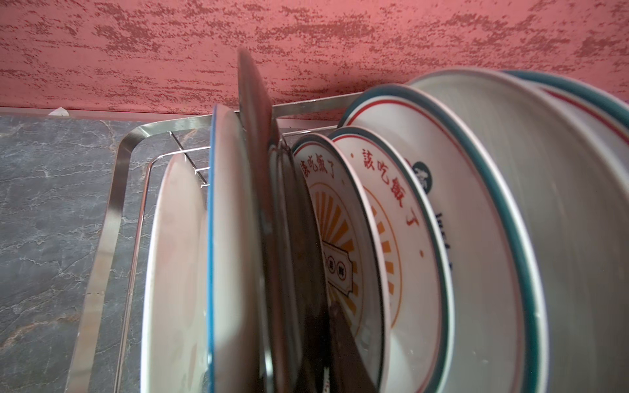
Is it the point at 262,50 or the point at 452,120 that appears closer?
the point at 452,120

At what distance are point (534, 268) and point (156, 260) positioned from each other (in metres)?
0.128

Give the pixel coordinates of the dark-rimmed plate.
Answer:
[299, 272]

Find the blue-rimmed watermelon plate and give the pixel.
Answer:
(231,238)

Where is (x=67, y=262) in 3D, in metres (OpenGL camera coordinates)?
(-0.293, -0.081, -0.265)

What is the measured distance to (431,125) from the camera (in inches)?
3.79

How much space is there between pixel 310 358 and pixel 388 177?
0.088m

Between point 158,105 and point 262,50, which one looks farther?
point 158,105

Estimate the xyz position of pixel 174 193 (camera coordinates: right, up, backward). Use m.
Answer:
(-0.069, -0.001, -0.113)

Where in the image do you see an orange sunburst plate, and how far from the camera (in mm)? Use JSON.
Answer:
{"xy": [343, 221], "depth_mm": 132}

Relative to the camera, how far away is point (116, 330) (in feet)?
0.784

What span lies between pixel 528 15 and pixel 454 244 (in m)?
0.270

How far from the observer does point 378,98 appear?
0.132 m

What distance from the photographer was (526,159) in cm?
8.6

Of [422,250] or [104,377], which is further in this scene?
[104,377]

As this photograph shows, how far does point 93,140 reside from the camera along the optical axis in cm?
33.1

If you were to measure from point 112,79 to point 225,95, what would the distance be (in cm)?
15.8

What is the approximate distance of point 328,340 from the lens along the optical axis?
0.232ft

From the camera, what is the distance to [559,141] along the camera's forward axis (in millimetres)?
77

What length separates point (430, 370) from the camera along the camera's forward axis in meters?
0.094
